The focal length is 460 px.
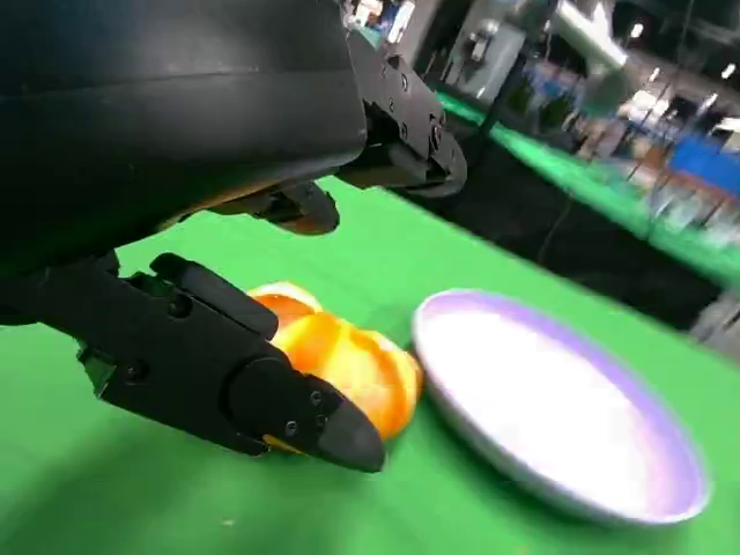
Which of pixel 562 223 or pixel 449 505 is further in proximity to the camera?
pixel 562 223

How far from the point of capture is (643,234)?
96.1 centimetres

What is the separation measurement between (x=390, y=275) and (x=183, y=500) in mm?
271

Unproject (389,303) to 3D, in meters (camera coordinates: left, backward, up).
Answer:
(-0.010, -0.361, -0.019)

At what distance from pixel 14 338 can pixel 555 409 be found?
30.7 centimetres

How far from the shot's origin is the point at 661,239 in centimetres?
94.9

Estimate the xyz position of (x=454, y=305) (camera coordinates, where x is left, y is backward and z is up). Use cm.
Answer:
(-6.2, -36.1, -2.1)

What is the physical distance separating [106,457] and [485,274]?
16.34 inches

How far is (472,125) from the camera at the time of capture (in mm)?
1009

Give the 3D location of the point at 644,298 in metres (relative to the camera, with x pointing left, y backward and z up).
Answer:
(-0.596, -1.004, -0.044)

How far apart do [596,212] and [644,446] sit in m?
0.774

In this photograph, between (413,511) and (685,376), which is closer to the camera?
(413,511)

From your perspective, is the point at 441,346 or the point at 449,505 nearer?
the point at 449,505

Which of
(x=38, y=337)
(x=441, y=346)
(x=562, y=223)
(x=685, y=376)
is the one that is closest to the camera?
(x=38, y=337)

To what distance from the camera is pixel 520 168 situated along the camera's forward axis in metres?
0.985

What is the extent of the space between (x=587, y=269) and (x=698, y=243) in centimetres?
24.5

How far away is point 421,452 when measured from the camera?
0.230 meters

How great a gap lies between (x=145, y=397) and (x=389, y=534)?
5.44 inches

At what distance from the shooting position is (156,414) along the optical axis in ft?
0.273

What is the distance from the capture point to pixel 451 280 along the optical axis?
457 mm

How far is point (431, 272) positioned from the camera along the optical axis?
1.491 feet

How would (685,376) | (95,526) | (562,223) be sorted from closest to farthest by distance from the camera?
(95,526), (685,376), (562,223)

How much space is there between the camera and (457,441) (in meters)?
0.248
